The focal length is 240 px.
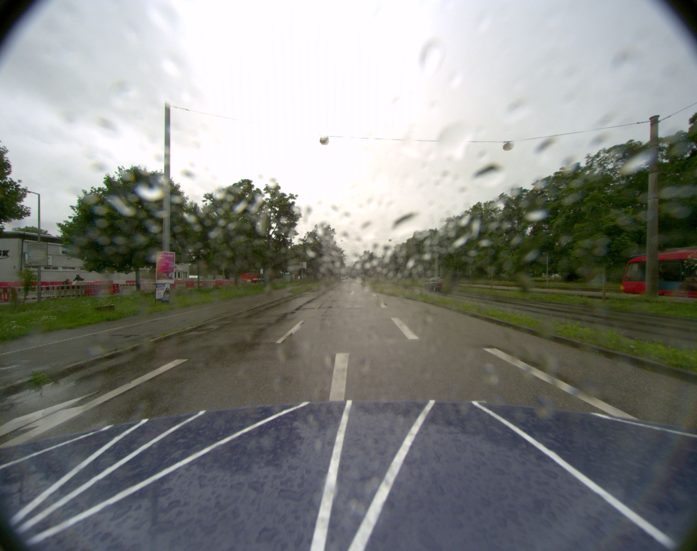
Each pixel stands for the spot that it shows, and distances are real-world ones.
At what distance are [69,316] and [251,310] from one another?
20.2 ft

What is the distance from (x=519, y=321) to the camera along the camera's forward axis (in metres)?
7.75

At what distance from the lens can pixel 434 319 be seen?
920 cm

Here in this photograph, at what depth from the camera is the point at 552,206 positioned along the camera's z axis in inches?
1342

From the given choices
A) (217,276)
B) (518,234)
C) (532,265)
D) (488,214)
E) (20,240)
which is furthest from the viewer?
(217,276)

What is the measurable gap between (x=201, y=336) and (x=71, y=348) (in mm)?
2689

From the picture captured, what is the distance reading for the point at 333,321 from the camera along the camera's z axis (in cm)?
914

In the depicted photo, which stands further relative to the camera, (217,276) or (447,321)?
(217,276)

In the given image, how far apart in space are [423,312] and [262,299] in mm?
11389

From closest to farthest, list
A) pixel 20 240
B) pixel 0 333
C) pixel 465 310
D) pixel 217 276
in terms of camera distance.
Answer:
1. pixel 0 333
2. pixel 465 310
3. pixel 20 240
4. pixel 217 276

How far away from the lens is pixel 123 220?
674 inches

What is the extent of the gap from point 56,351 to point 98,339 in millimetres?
1029

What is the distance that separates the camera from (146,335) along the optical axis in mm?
7128

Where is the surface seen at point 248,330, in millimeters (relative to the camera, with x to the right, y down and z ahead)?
(-3396, 1746, 8211)

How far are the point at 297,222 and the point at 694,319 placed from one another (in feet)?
98.5

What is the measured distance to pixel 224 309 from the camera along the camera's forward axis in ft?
41.1

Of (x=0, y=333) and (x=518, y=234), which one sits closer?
(x=0, y=333)

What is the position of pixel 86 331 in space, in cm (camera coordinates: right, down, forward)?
(-835, 169, 775)

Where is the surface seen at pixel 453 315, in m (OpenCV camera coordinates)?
(4.27, 1.53, 10.07)

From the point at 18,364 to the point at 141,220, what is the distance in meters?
16.3

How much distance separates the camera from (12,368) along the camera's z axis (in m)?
4.61

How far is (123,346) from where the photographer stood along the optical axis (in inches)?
241

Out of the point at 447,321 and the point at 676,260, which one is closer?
the point at 447,321
